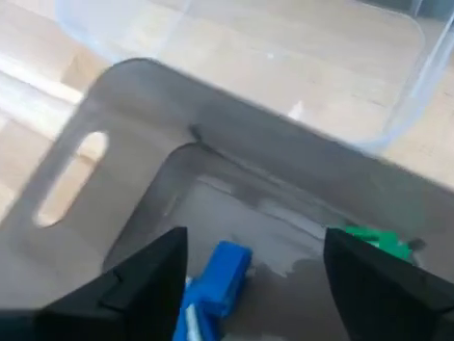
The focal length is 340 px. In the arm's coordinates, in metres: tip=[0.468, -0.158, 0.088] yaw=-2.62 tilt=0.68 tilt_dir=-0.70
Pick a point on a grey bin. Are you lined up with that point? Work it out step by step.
Grey bin: pixel (214, 167)
Where the gripper would land if it went straight down: (290, 262)
Gap right in the picture ~ -0.046 m
Gap up in the picture ~ 0.062 m
Picture right, in the arm's axes = (cos(yaw), sin(yaw)) = (cos(-2.62), sin(-2.62)) = (-0.867, -0.498)
Picture up, in the arm's axes = (-sin(yaw), cos(yaw)) = (0.498, -0.867)
Move = gap right * picture right + gap up * picture up = -0.046 * (-0.867, -0.498) + 0.062 * (0.498, -0.867) = (0.071, -0.031) m
Target = tip + move = (0.468, -0.158) + (0.071, -0.031) = (0.539, -0.189) m
Length of the move = sqrt(0.071**2 + (-0.031)**2) = 0.077 m
Lined up (within 0.02 m)? 0.077 >= 0.02, so no
